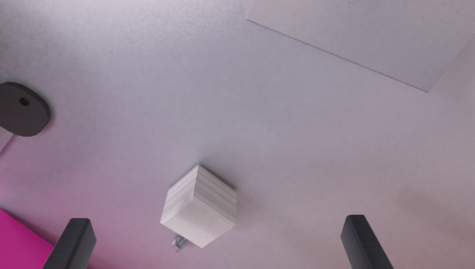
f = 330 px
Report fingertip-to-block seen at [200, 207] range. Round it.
4 cm

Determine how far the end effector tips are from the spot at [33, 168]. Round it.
11 cm

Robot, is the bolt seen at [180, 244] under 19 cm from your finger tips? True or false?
True

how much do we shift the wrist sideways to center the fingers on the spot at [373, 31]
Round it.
4 cm right

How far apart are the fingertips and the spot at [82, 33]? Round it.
9 cm

